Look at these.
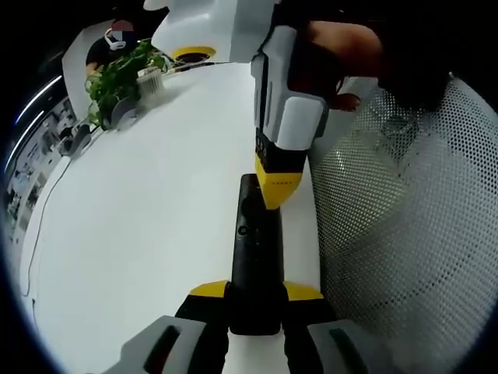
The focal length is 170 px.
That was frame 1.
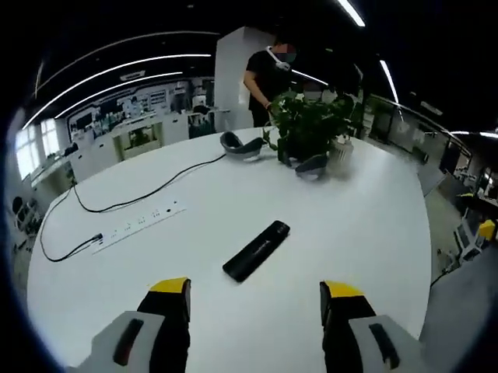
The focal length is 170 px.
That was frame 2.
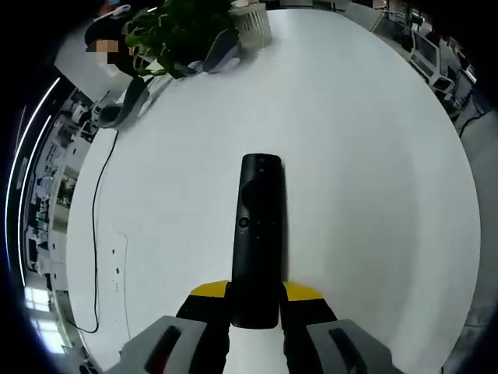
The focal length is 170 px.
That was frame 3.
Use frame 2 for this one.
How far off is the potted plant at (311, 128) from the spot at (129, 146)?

416cm

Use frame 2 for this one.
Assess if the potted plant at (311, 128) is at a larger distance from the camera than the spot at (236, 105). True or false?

False.

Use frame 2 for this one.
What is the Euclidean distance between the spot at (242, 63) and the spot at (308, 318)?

305cm or so.

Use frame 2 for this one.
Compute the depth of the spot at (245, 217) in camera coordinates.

Around 35cm.

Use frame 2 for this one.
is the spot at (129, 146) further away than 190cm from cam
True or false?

True.

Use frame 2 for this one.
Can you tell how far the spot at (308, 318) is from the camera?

Estimated at 18cm.

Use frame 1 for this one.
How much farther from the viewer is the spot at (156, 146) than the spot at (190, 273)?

The gap is 12cm.

